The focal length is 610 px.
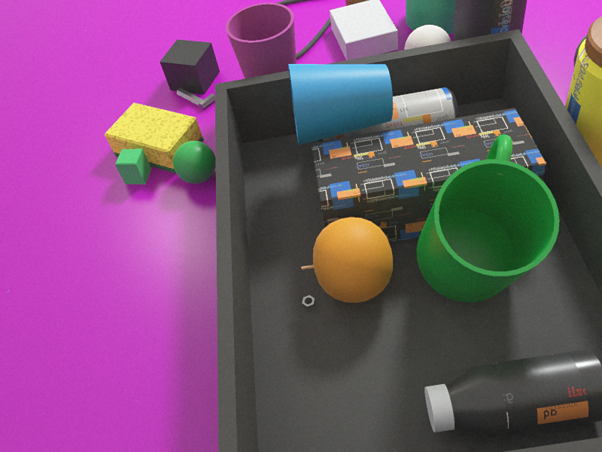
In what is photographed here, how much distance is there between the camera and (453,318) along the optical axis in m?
0.48

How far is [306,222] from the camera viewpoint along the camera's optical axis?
565mm

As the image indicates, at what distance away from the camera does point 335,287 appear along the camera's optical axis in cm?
46.5

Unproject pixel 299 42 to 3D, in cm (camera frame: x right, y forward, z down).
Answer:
(-0.1, 75.6, -22.8)

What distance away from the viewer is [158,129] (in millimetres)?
634

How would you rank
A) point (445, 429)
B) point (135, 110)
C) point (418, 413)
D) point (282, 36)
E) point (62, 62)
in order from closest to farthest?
1. point (445, 429)
2. point (418, 413)
3. point (282, 36)
4. point (135, 110)
5. point (62, 62)

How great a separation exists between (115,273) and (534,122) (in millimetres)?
409

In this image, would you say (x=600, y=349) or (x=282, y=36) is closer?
(x=600, y=349)

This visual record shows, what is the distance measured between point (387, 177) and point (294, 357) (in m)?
0.16

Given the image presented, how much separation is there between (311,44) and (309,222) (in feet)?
0.92

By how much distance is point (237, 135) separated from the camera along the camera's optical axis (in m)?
0.62

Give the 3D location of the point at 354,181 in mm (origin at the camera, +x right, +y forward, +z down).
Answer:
(43, 497, -36)

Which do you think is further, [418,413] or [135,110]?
[135,110]

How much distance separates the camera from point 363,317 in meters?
0.49

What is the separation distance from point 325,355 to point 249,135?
26.6 centimetres

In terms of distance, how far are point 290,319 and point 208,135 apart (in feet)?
0.85

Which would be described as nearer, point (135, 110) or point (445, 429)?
point (445, 429)

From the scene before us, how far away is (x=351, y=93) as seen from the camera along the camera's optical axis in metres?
0.51

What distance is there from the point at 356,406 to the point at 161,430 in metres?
0.15

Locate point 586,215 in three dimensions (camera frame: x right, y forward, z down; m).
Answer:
(0.224, 0.477, -0.008)

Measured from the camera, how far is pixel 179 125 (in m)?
0.63

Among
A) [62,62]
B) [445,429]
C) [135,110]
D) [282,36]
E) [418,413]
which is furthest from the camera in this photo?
[62,62]

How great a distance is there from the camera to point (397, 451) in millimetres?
421
